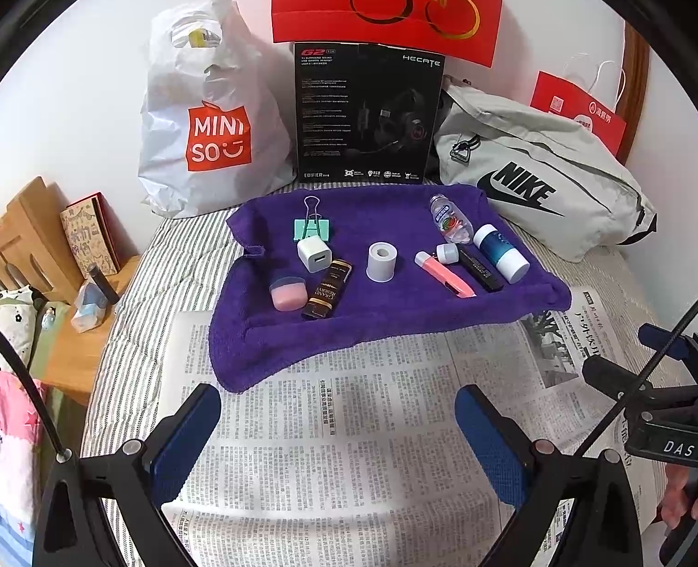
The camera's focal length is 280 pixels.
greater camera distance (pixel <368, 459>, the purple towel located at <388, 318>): the purple towel located at <388, 318>
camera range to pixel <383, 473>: 0.17 m
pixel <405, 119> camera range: 0.37 m
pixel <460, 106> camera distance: 0.34 m
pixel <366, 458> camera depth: 0.18 m
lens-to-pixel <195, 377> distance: 0.21 m
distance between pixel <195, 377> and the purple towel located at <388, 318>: 0.18 m
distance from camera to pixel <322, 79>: 0.31 m
